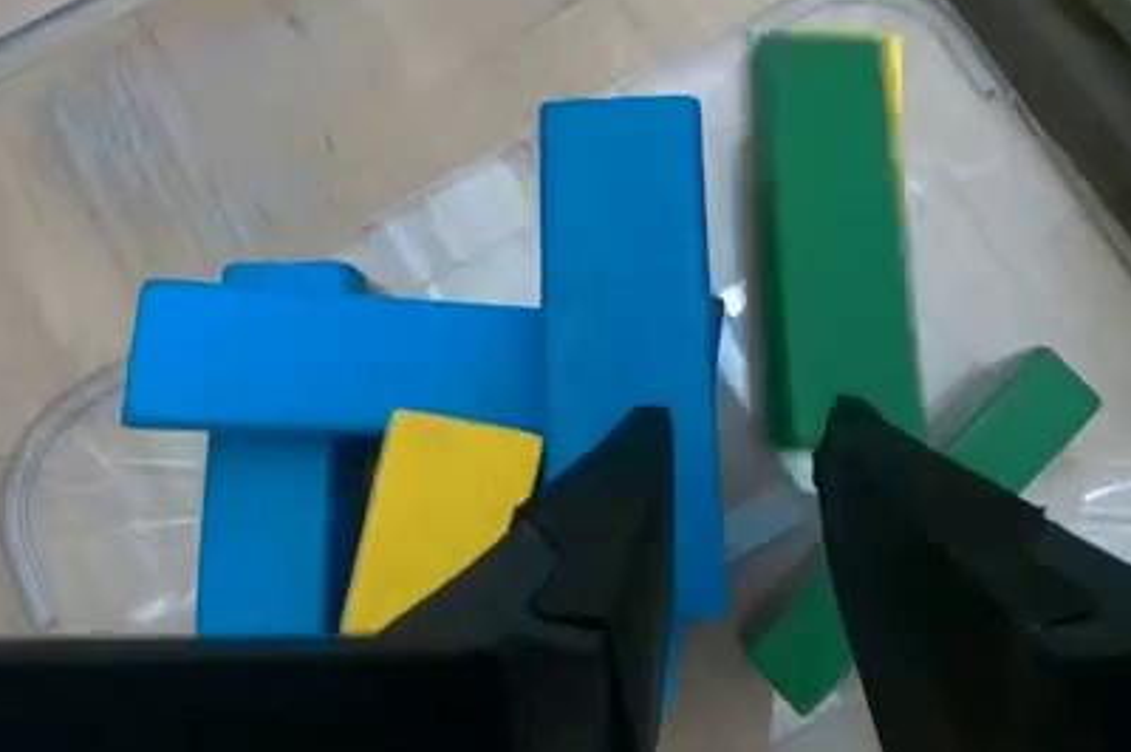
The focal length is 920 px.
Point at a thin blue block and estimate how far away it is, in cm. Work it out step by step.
Pixel: (629, 286)
Endpoints: (546, 363), (710, 355)
Span in the image = √((710 − 546)² + (363 − 355)²) = 164 px
True span ≈ 2.8 cm
Depth = focal length × true span / span in the image = 920 × 2.8 / 164 = 15.7 cm
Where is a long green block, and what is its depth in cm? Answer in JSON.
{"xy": [1030, 408], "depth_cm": 16.3}
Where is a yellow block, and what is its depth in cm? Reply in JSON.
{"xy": [459, 465], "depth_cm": 14.9}
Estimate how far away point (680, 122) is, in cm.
16.7
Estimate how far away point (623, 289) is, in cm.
16.1
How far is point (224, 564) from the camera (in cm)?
16.7
